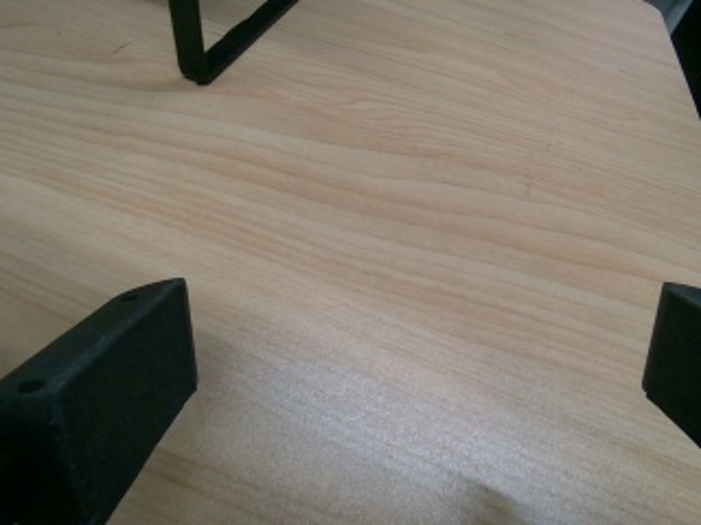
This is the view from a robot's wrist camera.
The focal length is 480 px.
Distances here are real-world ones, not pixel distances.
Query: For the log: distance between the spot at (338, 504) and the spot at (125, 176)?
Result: ~18.0 cm
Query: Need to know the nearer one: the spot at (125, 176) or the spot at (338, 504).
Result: It's the spot at (338, 504).
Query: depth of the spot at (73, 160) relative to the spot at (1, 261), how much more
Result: 4.3 cm.
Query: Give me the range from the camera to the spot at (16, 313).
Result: The camera is 18.1 cm from the spot at (16, 313).
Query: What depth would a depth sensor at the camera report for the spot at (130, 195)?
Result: Depth: 22.8 cm.
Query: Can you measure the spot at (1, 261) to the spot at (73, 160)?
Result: They're about 6.5 cm apart.
